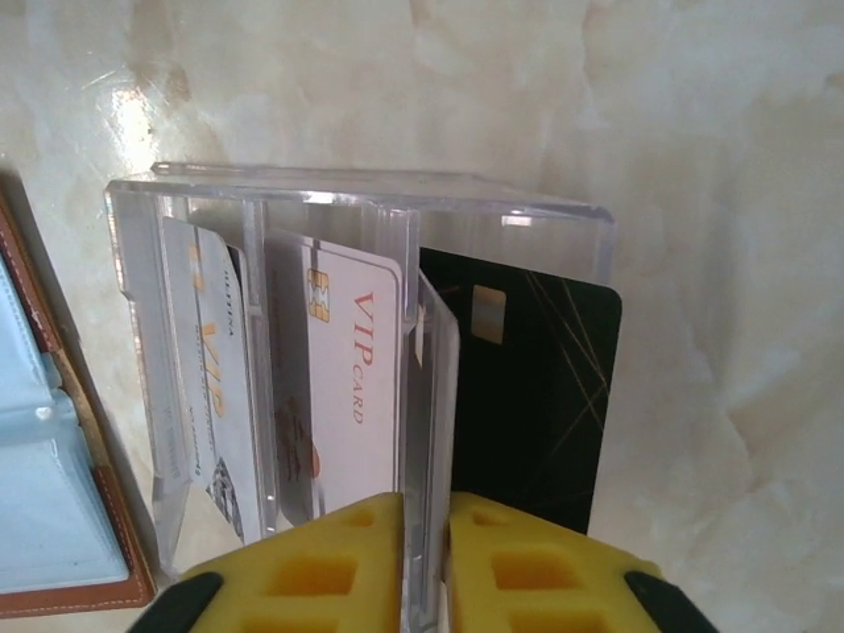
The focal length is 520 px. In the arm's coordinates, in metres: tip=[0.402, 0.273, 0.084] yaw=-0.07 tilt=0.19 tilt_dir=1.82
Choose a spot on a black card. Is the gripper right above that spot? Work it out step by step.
Black card: at (534, 397)
Where the gripper would land: (428, 488)
Gap right in the image ≈ 0.020 m
Gap up in the image ≈ 0.019 m
Image right, in the arm's axes = (cos(yaw), sin(yaw)) = (cos(-0.07), sin(-0.07)) = (0.998, -0.070)
Image up, in the arm's axes = (-sin(yaw), cos(yaw)) = (0.070, 0.998)
Move = gap right · image right + gap up · image up = 0.020 · (0.998, -0.070) + 0.019 · (0.070, 0.998) = (0.021, 0.018) m
New position = tip + move = (0.402, 0.273) + (0.021, 0.018) = (0.423, 0.291) m
Length of the move = √(0.021² + 0.018²) = 0.028 m
Lined up (within 0.02 m)? 0.028 ≥ 0.02, so no
